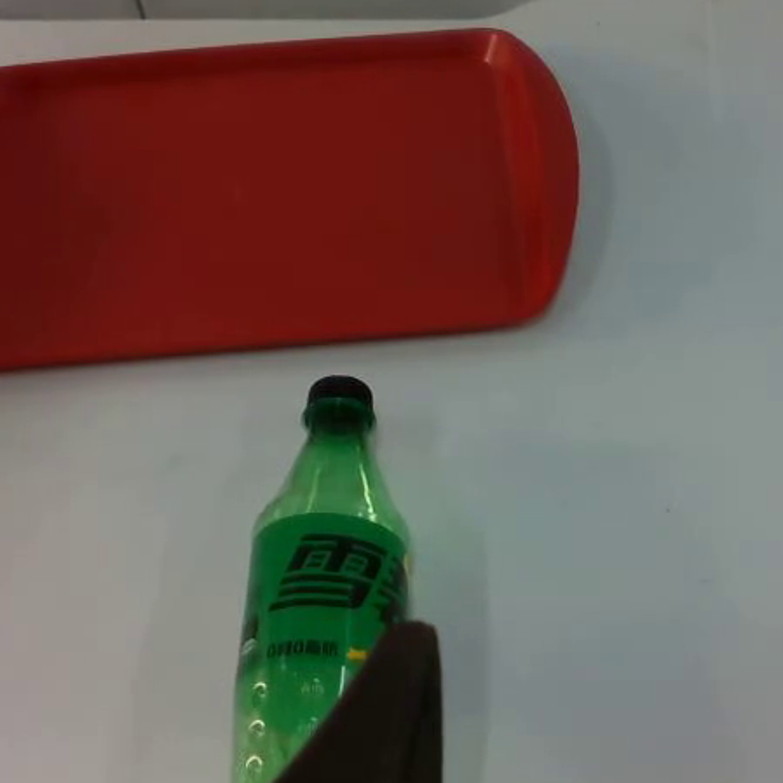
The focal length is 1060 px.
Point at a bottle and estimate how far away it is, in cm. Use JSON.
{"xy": [326, 574], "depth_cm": 37.6}
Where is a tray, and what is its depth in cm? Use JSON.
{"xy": [285, 194], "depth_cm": 59.9}
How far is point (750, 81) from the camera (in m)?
0.65
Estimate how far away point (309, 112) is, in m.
0.65
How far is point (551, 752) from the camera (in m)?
0.39
